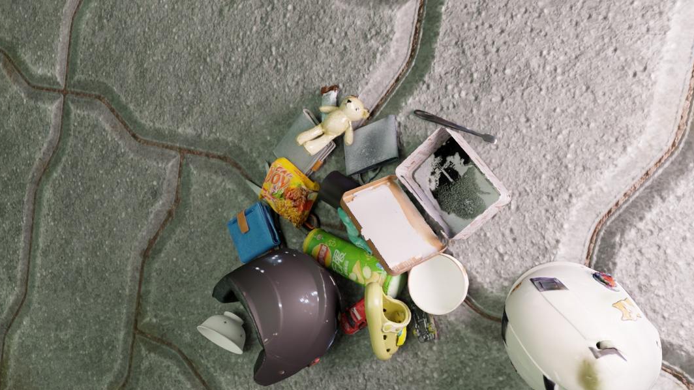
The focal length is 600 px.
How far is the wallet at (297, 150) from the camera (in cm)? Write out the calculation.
Opposite edges: (310, 111), (276, 158)
Real span parallel to the image plane ≈ 12.1 cm
Span in the image = √((310 - 276)² + (158 - 111)²) = 58 px
Distance = focal length · real span / span in the image = 600 · 12.1 / 58 = 125.2 cm
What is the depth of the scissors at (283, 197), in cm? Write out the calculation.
Opposite edges: (266, 174), (311, 208)
Real span parallel to the image plane ≈ 12.5 cm
Span in the image = √((311 - 266)² + (208 - 174)²) = 56 px
Distance = focal length · real span / span in the image = 600 · 12.5 / 56 = 133.9 cm
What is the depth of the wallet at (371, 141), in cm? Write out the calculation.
Opposite edges: (344, 157), (398, 136)
Real span parallel to the image plane ≈ 11.4 cm
Span in the image = √((398 - 344)² + (157 - 136)²) = 58 px
Distance = focal length · real span / span in the image = 600 · 11.4 / 58 = 117.9 cm
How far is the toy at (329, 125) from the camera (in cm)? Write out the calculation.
Opposite edges: (356, 96), (312, 154)
Real span parallel to the image plane ≈ 14.5 cm
Span in the image = √((356 - 312)² + (154 - 96)²) = 73 px
Distance = focal length · real span / span in the image = 600 · 14.5 / 73 = 119.2 cm
